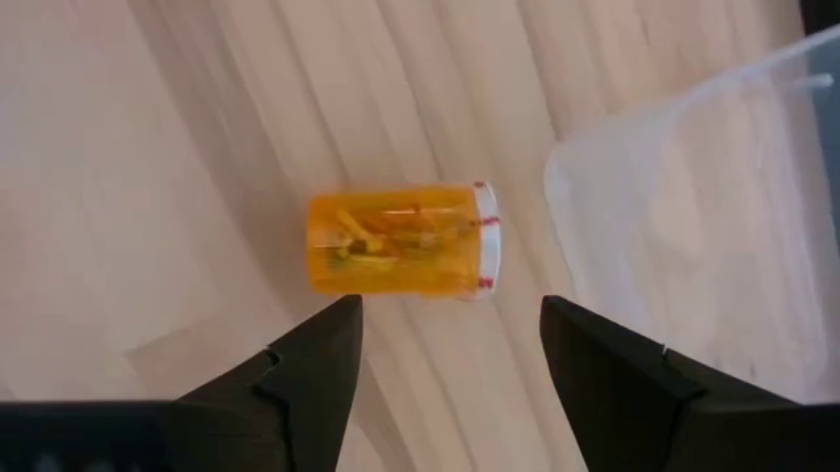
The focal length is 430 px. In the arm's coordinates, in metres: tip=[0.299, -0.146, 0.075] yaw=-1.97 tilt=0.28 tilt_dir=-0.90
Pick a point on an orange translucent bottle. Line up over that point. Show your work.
Orange translucent bottle: at (400, 241)
Where the gripper would land: (431, 277)
Gap right in the image: about -0.011 m
Gap up in the image: about 0.013 m
Image right, in the arm's axes = (cos(yaw), sin(yaw)) = (cos(-1.97), sin(-1.97)) = (-0.389, -0.921)
Image up, in the arm's axes = (-sin(yaw), cos(yaw)) = (0.921, -0.389)
Move = gap right * image right + gap up * image up = -0.011 * (-0.389, -0.921) + 0.013 * (0.921, -0.389) = (0.016, 0.005) m
New position = tip + move = (0.299, -0.146) + (0.016, 0.005) = (0.315, -0.141) m
Length of the move = sqrt(0.016^2 + 0.005^2) = 0.017 m
Lined up already (within 0.02 m)? 0.017 < 0.02, so yes
